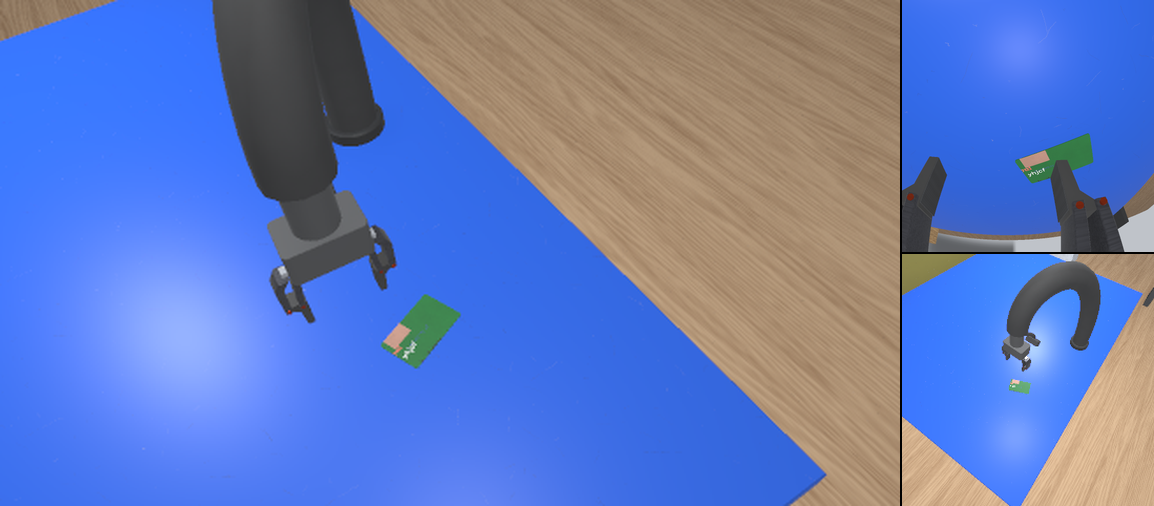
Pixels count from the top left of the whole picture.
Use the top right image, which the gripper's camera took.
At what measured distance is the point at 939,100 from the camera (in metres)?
0.114

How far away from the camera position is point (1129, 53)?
4.04 inches

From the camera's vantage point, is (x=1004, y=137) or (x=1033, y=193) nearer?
(x=1004, y=137)

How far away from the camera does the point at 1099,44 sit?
0.099 meters

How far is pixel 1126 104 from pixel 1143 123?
50mm

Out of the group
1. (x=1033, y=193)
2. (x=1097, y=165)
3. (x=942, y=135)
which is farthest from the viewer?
(x=1033, y=193)

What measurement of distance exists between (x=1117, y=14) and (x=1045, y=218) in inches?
13.97

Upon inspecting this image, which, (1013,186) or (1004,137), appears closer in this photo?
(1004,137)

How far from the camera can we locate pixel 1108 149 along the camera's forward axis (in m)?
0.171

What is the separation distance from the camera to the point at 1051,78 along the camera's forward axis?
0.114 metres

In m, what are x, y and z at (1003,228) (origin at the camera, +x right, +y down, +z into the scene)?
(-0.055, 0.260, 0.324)

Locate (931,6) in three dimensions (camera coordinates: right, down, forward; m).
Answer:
(-0.065, -0.086, 0.068)

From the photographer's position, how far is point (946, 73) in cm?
10.1

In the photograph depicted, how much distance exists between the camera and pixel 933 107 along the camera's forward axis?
4.61 inches

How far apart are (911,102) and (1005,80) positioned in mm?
91

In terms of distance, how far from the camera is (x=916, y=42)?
0.081m

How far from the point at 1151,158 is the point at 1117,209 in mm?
231

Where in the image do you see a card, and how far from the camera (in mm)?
(1047, 157), 166 mm
